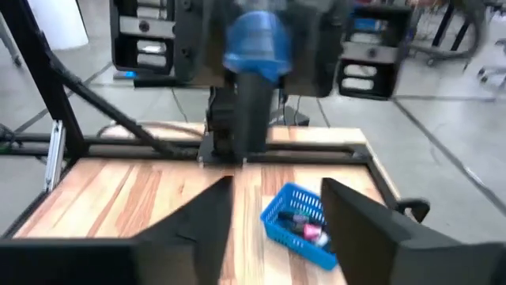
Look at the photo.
> How far must the end effector travel sideways and vertically to aim directly at the blue plastic bin near (x=294, y=199)? Answer in a sentence.
To center the blue plastic bin near (x=294, y=199) on the tool axis, the gripper moves 7.0 centimetres right and 23.0 centimetres down.
> gripper pushed 60 centimetres where it points... still short of the blue plastic bin near (x=294, y=199)?
no
